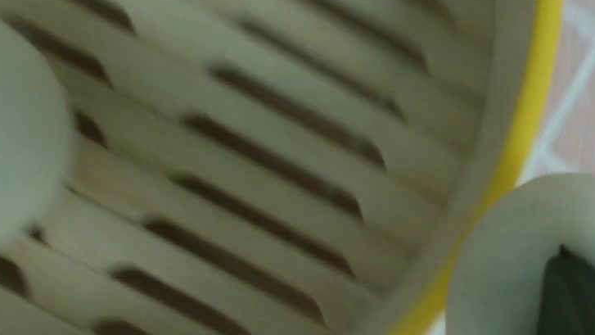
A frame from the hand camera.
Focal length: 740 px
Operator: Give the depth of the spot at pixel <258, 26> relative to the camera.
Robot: Roughly 19.3 cm
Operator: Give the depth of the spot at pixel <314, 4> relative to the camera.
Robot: Roughly 19.4 cm
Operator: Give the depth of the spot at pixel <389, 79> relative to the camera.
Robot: Roughly 19.5 cm
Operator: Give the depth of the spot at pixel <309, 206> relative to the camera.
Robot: Roughly 19.3 cm
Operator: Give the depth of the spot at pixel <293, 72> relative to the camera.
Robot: Roughly 19.3 cm
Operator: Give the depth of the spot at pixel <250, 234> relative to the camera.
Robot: Roughly 19.2 cm
